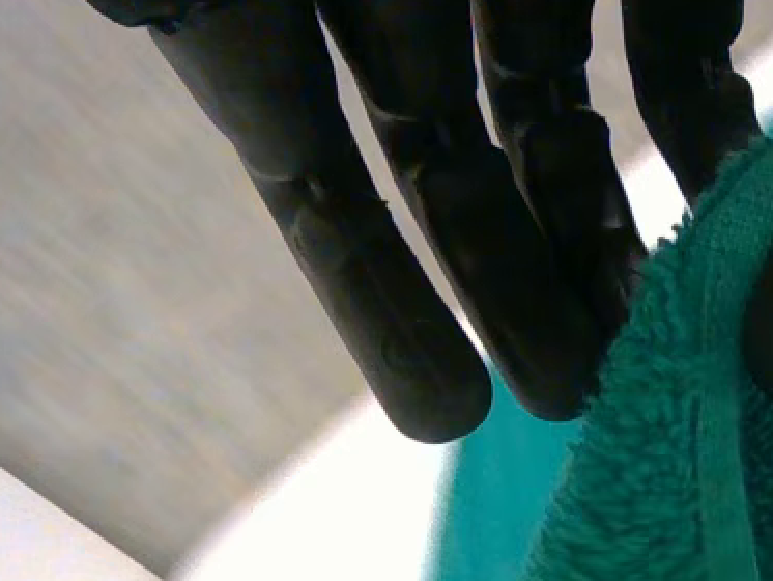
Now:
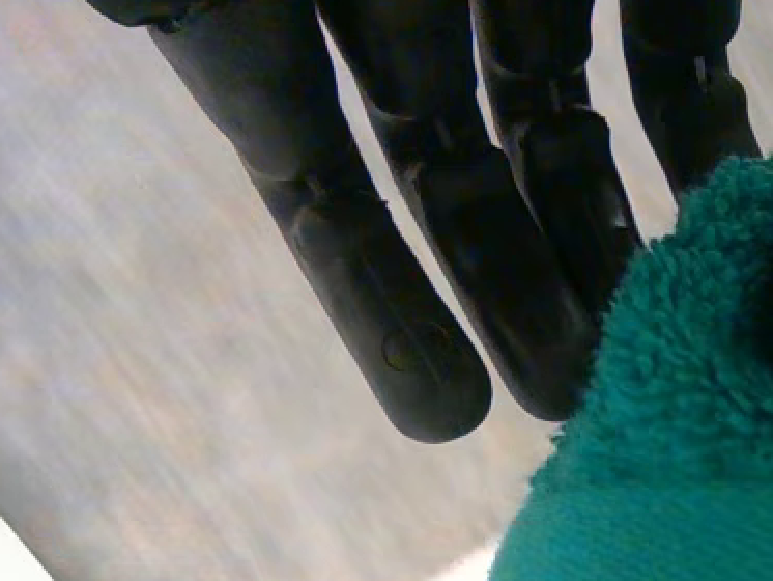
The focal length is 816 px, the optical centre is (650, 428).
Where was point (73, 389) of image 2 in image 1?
out of view
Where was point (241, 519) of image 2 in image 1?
[155, 384]
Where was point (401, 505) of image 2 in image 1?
[301, 348]
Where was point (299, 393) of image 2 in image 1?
[179, 259]
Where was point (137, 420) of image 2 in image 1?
[27, 307]
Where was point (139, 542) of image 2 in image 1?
[65, 419]
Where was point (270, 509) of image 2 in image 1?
[180, 370]
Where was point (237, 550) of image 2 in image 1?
[159, 412]
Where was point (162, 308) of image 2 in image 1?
[18, 194]
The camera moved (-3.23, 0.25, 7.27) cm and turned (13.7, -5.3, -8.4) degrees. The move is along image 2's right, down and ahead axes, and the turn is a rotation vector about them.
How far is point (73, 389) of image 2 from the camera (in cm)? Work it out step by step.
Match in image 1: out of view, so can't triangulate
Estimated depth: about 50.0 cm
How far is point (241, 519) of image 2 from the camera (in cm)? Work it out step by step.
Match in image 1: (155, 384)
Lens distortion: small
With the camera's turn undone = (155, 384) rotated by (-13.7, 5.3, 8.4) degrees = (248, 514)
Disparity in x = 248 - 241 = 7 px, too small to triangulate
Estimated depth: about 53.4 cm
